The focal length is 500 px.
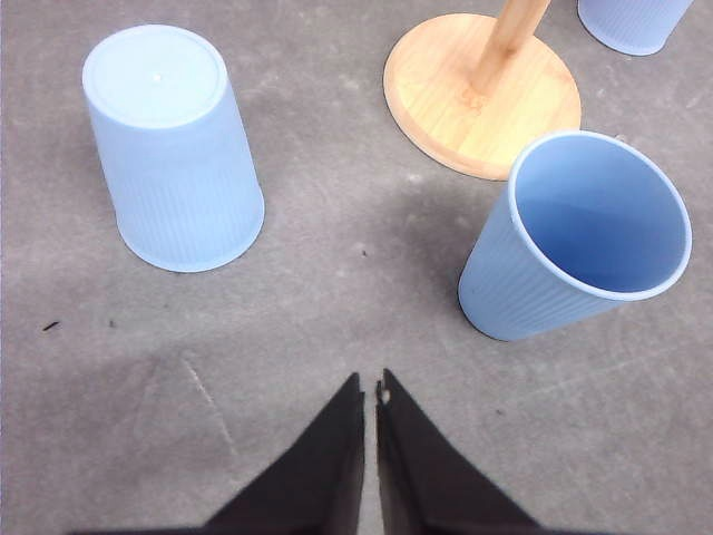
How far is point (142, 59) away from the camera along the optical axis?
0.212 meters

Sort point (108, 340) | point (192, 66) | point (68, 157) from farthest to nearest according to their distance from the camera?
point (68, 157), point (108, 340), point (192, 66)

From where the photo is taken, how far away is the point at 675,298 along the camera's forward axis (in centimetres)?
34.0

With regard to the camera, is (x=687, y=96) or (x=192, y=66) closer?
(x=192, y=66)

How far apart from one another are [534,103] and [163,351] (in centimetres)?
30.5

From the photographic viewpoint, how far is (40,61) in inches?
13.26

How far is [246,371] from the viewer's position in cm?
27.3

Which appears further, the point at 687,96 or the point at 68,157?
the point at 687,96

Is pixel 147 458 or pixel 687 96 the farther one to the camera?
pixel 687 96

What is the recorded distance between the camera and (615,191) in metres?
0.255

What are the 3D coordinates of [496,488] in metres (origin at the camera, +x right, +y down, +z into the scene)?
(0.019, 0.034, 0.077)

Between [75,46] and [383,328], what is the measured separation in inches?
11.23

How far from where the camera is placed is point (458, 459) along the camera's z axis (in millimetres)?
84

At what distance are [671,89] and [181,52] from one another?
15.81 inches

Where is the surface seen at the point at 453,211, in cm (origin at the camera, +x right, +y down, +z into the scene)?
(5.6, -3.8, 34.2)

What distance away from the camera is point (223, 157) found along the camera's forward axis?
234 millimetres

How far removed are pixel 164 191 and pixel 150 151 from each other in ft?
0.083

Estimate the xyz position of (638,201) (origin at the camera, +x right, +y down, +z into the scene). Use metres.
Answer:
(0.130, -0.032, 0.248)

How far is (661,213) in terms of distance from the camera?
9.35 inches

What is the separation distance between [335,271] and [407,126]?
0.405 ft

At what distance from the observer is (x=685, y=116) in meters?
0.420

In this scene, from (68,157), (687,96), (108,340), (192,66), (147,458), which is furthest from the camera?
(687,96)

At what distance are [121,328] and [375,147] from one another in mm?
197
